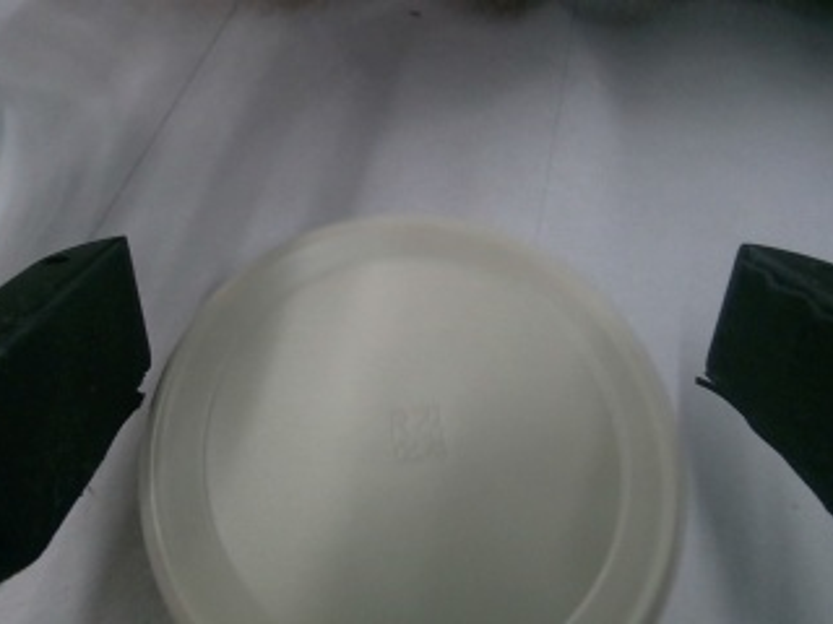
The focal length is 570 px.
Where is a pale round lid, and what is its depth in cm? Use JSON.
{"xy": [409, 469], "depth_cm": 10.4}
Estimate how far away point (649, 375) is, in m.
0.117
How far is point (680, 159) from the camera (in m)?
0.146
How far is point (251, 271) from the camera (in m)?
0.118
